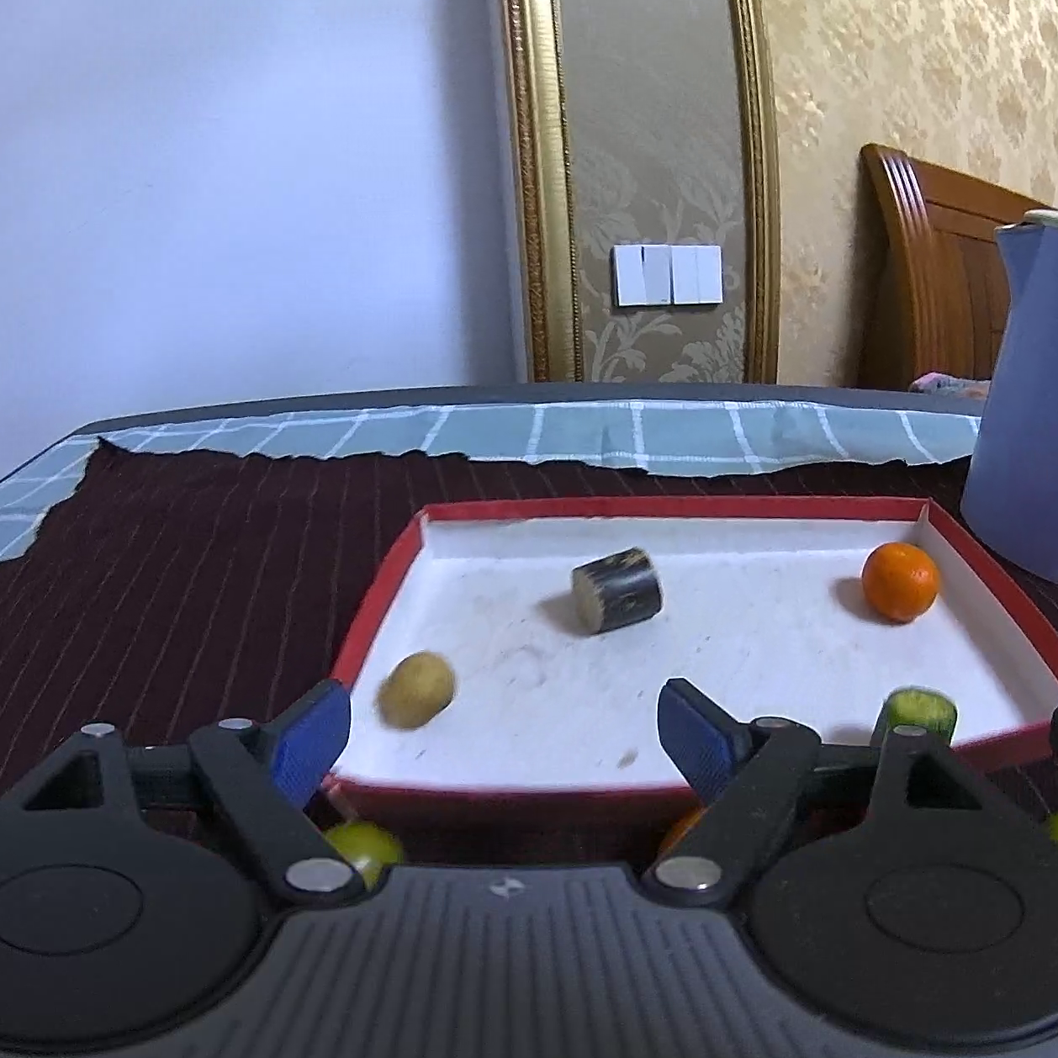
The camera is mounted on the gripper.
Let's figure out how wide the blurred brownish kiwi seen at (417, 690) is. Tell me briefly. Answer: It's about 2.6 centimetres across.
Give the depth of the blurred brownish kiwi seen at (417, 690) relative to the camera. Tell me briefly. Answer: Roughly 24.9 centimetres from the viewpoint.
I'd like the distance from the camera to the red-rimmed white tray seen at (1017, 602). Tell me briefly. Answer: Around 23.9 centimetres.
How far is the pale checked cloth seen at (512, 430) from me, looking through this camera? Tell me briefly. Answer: Around 54.5 centimetres.
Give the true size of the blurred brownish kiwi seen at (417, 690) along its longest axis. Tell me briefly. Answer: It comes to about 3.8 centimetres.
